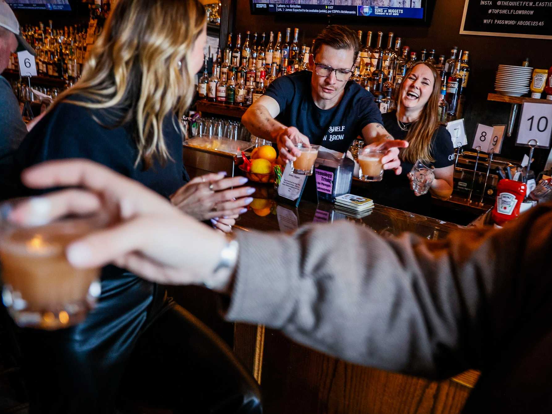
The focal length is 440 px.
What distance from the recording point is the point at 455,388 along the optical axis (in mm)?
1369

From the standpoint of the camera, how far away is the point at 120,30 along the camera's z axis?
1.34 metres

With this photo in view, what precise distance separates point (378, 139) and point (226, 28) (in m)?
2.71

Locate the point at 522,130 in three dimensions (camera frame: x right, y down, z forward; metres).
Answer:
(1.44, -0.45, 2.61)

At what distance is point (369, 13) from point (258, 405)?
10.9 ft

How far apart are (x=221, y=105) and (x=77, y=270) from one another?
3.76m

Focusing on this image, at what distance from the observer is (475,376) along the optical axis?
1348 millimetres

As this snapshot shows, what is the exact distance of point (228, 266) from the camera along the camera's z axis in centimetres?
67

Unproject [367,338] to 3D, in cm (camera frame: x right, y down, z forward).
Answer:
(16, 22, 76)

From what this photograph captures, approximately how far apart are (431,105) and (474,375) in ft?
7.46

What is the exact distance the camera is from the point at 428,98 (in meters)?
3.19

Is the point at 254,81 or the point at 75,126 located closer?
the point at 75,126

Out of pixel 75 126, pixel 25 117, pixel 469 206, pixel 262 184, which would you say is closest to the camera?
pixel 75 126

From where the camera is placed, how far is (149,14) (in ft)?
4.32

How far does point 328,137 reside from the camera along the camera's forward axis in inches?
114

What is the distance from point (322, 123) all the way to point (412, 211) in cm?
83

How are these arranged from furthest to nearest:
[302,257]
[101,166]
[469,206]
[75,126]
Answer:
[469,206] → [75,126] → [302,257] → [101,166]

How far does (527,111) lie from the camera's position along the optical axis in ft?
8.40

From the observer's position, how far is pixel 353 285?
730 millimetres

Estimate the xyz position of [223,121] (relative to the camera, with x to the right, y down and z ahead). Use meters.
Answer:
(-0.44, -0.71, 3.69)

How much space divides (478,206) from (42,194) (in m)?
2.64

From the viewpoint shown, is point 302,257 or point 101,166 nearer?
point 101,166

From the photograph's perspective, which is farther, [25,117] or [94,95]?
[25,117]
